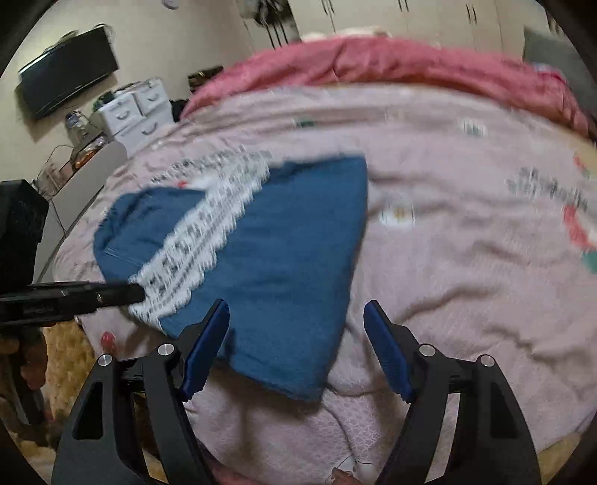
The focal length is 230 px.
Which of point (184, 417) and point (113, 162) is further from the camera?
point (113, 162)

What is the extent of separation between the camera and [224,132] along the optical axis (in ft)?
1.52

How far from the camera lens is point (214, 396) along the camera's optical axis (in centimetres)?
13.2

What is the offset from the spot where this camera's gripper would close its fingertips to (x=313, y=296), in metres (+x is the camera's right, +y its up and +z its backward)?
(0.010, 0.004, -0.019)

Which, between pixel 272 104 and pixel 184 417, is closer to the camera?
pixel 184 417

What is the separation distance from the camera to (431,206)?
0.19 meters

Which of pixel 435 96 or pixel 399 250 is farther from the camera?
pixel 435 96

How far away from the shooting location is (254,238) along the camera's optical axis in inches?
7.49

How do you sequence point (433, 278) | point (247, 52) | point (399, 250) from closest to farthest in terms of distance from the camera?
point (433, 278) → point (399, 250) → point (247, 52)

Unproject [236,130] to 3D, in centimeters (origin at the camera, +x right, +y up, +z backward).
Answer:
(-12.3, 23.4, -41.1)

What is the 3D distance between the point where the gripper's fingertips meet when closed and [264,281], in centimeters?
4.3

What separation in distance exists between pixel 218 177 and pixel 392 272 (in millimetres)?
280

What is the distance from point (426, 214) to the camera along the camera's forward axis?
7.30 inches

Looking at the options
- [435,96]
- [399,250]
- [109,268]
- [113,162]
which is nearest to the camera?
[399,250]

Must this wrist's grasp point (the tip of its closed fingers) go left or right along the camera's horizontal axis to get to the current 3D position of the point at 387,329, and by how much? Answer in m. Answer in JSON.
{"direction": "right", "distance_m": 0.038}

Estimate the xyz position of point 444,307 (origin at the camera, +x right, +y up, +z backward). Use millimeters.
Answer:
(100, -42, -128)

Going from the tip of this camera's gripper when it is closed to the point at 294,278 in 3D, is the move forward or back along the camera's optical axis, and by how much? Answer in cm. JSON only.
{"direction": "forward", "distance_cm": 2.9}

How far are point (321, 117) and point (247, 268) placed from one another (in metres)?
0.33

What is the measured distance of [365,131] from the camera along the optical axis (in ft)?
1.05

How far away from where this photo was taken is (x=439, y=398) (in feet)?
0.15

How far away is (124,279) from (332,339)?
21.6 centimetres

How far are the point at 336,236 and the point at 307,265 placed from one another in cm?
3.4

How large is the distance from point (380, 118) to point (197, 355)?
1.350 ft

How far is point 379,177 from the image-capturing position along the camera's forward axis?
237mm

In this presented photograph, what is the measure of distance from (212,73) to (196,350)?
249.3 cm

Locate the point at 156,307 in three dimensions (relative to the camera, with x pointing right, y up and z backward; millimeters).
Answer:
(-113, -50, -156)

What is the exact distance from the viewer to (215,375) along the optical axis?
0.458 feet
